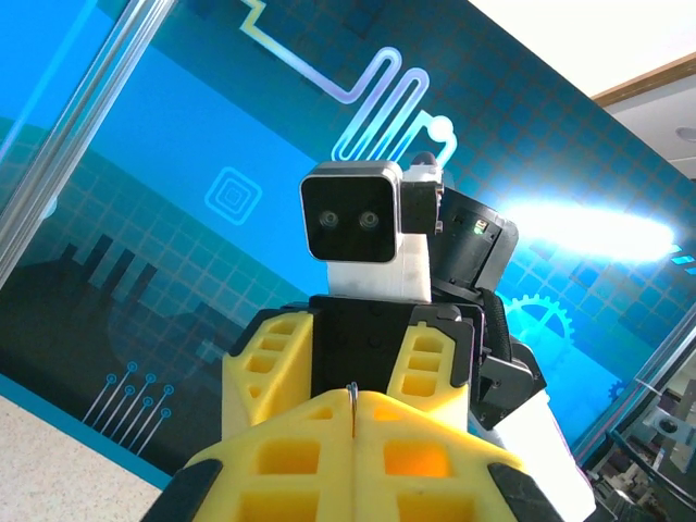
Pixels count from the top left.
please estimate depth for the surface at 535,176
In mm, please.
689mm

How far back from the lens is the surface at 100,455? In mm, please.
689mm

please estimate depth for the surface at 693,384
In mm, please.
798mm

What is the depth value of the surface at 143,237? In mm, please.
694mm

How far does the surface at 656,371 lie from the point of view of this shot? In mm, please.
721mm

